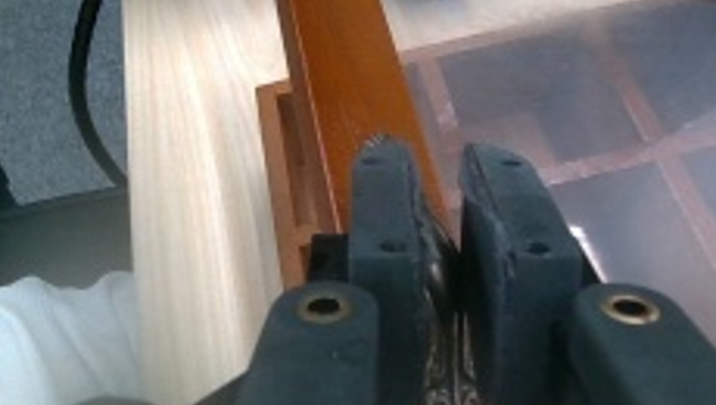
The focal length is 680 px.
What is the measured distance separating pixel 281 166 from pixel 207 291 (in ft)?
0.23

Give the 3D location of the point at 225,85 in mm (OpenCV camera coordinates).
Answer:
(-63, -56, 323)

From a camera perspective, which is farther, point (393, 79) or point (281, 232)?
point (281, 232)

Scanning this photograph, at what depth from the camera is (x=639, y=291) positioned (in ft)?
0.24

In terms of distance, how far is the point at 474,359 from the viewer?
91 millimetres

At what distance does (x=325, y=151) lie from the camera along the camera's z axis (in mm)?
139

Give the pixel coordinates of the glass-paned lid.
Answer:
(633, 126)

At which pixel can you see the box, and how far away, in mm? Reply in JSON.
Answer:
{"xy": [340, 51], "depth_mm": 167}

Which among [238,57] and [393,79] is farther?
[238,57]

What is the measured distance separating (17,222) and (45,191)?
2.292 feet

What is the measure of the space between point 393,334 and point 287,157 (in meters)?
0.16

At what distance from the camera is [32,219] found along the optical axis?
18.16 inches

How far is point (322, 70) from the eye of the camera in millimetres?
162

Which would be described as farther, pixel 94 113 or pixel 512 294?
pixel 94 113

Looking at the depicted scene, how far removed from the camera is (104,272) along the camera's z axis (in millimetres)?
428

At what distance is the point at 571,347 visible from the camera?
0.07 metres

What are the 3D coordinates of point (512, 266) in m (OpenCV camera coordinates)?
(0.018, 0.007, 0.078)

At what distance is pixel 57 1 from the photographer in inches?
52.32
